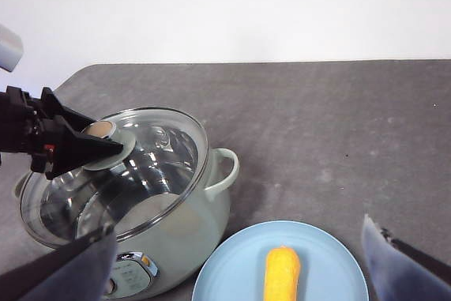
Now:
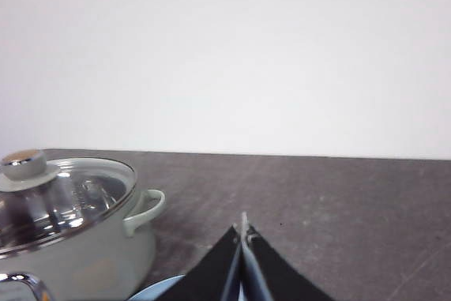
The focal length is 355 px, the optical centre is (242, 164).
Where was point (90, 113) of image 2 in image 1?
[128, 25]
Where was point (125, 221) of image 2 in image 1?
[207, 190]
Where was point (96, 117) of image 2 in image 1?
[136, 29]
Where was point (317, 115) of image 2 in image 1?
[385, 13]
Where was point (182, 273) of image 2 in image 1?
[258, 217]
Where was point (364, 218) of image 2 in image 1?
[438, 145]
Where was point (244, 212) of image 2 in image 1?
[307, 142]
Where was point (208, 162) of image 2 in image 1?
[260, 75]
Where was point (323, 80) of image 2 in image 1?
out of view
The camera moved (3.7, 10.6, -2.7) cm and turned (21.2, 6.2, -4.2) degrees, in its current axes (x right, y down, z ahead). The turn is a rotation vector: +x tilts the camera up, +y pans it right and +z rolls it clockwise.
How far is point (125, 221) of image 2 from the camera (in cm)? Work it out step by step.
Same point in image 1: (207, 190)
Lens distortion: small
Corrected for the turn = (207, 190) rotated by (-21.2, -6.2, 4.2) degrees = (154, 330)
Shift in y = 330 - 221 = 109 px
Pixels from centre = 330 - 164 = 166 px
Depth = (focal length * move down - pixels from centre * move ahead) / shift = (355 * 10.6 - 166 * (-2.7)) / 109 = (3763 - (-448.2)) / 109 = 4211.2 / 109 = 38.6 cm
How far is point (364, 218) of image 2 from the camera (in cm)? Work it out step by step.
Same point in image 1: (438, 145)
Lens distortion: small
Corrected for the turn = (438, 145) rotated by (-21.2, -6.2, 4.2) degrees = (396, 291)
Shift in y = 291 - 218 = 73 px
Pixels from centre = 291 - 164 = 127 px
Depth = (focal length * move down - pixels from centre * move ahead) / shift = (355 * 10.6 - 127 * (-2.7)) / 73 = (3763 - (-342.9)) / 73 = 4105.9 / 73 = 56.2 cm
